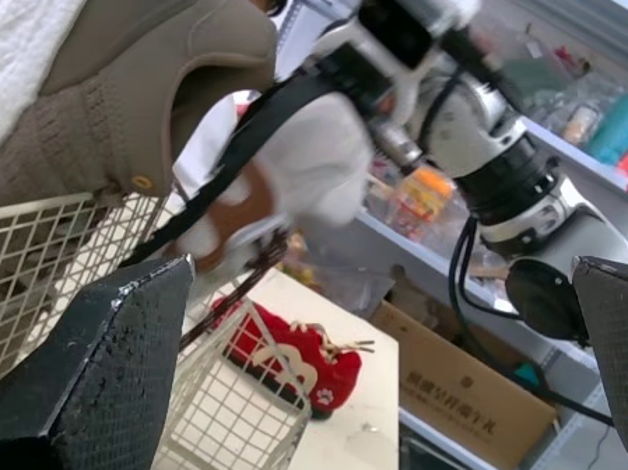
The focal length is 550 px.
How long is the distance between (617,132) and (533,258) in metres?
1.253

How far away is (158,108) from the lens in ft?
0.741

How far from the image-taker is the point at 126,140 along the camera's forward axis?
0.743 feet

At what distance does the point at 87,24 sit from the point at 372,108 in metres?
0.124

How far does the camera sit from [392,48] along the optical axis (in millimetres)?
256

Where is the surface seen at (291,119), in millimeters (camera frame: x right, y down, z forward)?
(-8, -44, 213)

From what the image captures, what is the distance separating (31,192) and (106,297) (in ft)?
0.586

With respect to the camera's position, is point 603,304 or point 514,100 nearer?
point 603,304

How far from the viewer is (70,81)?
218 millimetres

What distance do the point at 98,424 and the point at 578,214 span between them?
1.140 ft

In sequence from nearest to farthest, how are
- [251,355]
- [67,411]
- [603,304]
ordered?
[67,411] → [603,304] → [251,355]

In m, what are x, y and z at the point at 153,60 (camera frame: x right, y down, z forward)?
(-0.064, -0.070, 0.222)

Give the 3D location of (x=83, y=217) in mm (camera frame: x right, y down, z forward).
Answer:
(-102, -8, 247)

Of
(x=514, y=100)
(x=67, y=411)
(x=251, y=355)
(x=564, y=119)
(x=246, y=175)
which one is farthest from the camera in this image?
(x=564, y=119)

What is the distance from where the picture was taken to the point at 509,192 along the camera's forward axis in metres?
0.340

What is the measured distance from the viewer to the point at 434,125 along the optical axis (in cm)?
32.5

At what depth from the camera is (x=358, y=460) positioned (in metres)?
0.510

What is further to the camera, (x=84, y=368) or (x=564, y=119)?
(x=564, y=119)

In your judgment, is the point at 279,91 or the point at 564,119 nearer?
the point at 279,91

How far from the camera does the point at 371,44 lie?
0.842 ft

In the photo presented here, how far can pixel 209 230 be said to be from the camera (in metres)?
0.222

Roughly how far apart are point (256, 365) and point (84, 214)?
31.7 centimetres

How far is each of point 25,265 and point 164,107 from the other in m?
0.092
